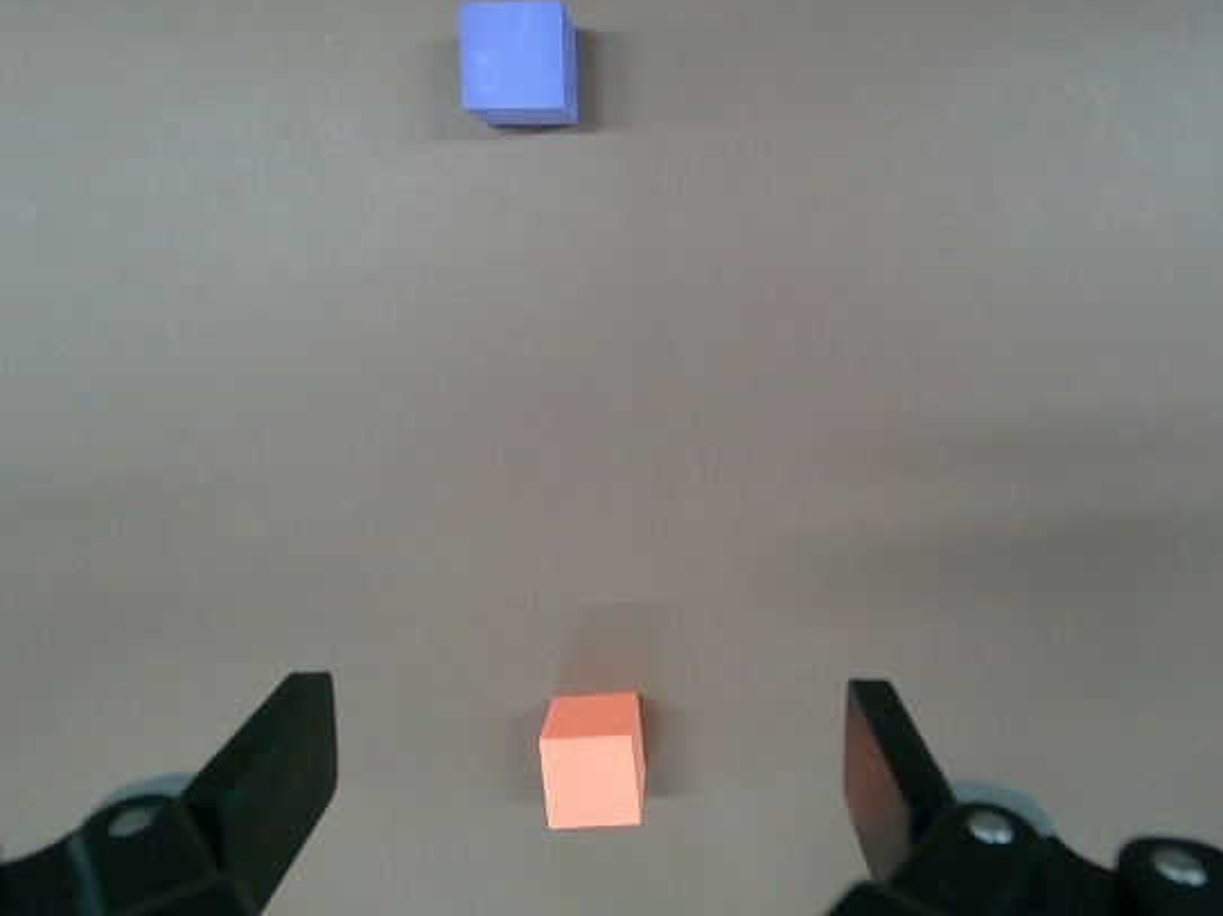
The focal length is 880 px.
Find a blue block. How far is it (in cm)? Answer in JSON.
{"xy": [517, 46], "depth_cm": 50.0}
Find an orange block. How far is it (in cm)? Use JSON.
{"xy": [592, 747], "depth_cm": 56.3}
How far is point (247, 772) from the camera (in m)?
0.118
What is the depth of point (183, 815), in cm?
11.4
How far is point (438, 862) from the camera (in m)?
0.639
